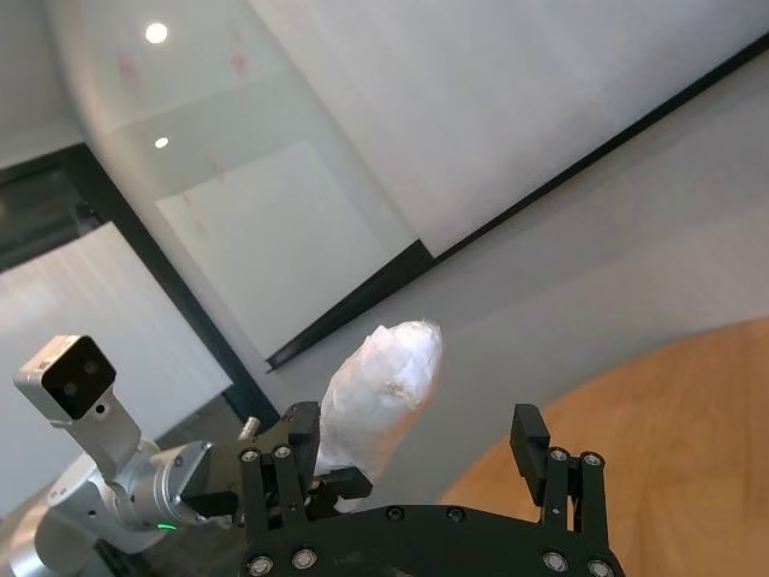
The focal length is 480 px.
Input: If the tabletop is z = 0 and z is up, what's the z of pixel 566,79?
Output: 33.0 cm
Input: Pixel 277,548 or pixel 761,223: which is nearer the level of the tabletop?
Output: pixel 761,223
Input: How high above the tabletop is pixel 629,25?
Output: 32.8 cm
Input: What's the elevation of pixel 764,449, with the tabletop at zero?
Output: 0.0 cm
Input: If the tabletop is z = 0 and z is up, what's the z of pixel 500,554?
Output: 20.4 cm
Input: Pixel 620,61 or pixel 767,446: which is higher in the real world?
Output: pixel 620,61
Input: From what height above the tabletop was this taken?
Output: 26.7 cm
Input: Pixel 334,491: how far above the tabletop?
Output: 18.7 cm
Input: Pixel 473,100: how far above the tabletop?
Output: 38.8 cm
